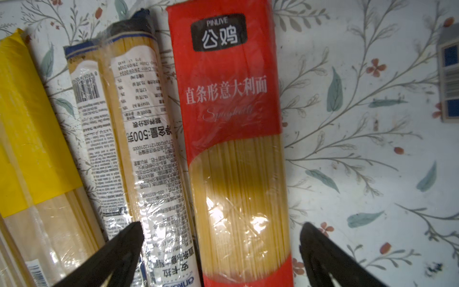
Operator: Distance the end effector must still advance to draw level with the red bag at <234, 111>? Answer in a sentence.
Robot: The axial distance from the jaws to the red bag at <234, 111> is 6.2 cm.
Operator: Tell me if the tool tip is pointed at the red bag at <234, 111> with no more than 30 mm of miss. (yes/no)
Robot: no
